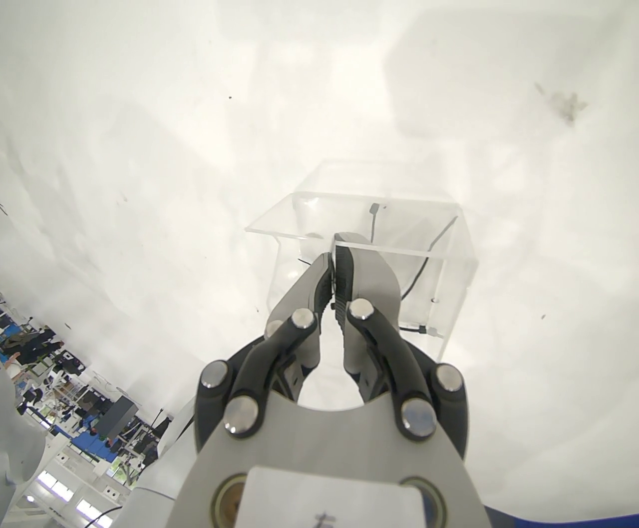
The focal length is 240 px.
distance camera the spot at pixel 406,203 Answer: 11.6 centimetres.
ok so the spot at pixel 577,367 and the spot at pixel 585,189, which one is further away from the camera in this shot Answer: The spot at pixel 577,367.
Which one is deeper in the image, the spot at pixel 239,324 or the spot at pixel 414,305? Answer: The spot at pixel 239,324.
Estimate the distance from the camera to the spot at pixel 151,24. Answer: 10.6 centimetres.
